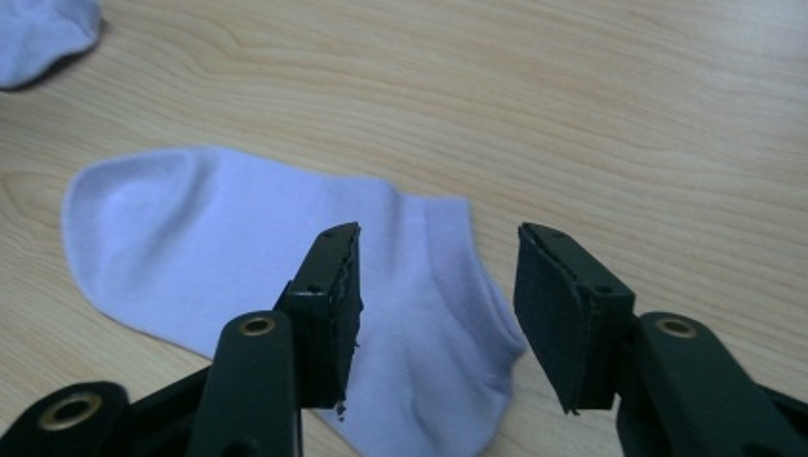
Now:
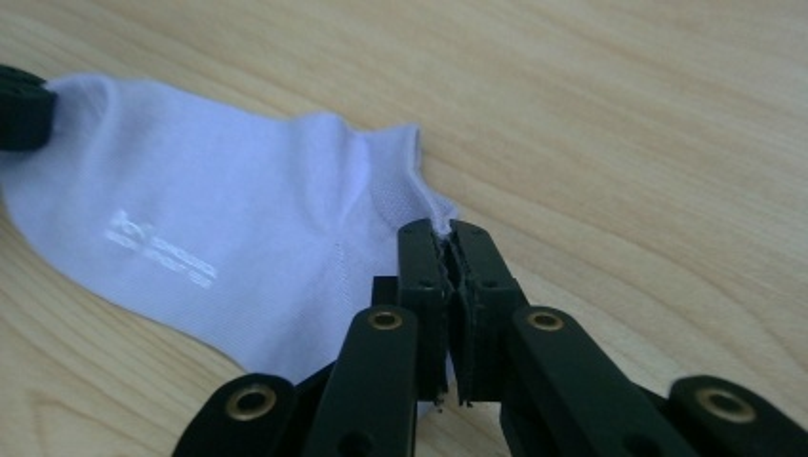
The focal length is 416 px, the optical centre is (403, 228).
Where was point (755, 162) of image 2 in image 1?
out of view
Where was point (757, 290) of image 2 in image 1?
[233, 22]
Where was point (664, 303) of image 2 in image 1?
[188, 31]
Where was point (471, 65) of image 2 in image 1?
out of view
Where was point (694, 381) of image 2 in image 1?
on the gripper
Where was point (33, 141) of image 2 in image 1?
moved
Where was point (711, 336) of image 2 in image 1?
[203, 39]
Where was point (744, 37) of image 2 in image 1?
out of view
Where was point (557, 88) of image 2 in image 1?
out of view
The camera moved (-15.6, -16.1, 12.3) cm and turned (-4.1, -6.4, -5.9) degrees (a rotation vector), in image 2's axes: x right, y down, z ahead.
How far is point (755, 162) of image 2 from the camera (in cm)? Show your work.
Same point in image 1: out of view, so can't triangulate
Depth: about 13.2 cm
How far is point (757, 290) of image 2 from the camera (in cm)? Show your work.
Same point in image 1: (233, 22)
Lens distortion: small
Corrected for the turn = (233, 22) rotated by (4.1, 6.4, 5.9) degrees = (303, -22)
Disparity in x = 303 - 757 = -454 px
Pixels from centre = 303 - 403 = -100 px
Depth = (focal length * move right - pixels from centre * move ahead) / disparity = (416 * (-15.6) - (-100) * 12.3) / (-454) = (-6489.6 - (-1230)) / (-454) = -5259.6 / (-454) = 11.6 cm
